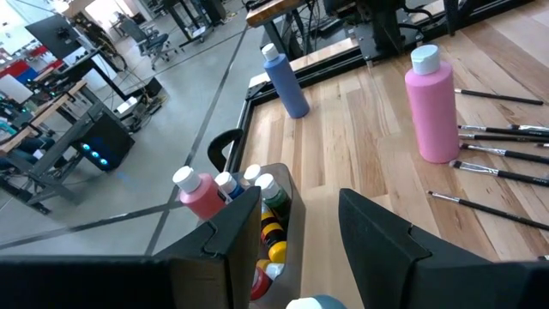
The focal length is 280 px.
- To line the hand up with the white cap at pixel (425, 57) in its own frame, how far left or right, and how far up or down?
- 15 cm to the right, 6 cm up
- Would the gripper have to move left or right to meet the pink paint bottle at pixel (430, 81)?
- right
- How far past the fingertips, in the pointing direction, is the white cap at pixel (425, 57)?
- 22 cm
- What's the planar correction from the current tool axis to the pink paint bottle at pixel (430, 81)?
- 16 cm to the right, 3 cm up
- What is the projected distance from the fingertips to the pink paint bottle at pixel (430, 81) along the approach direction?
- 22 cm
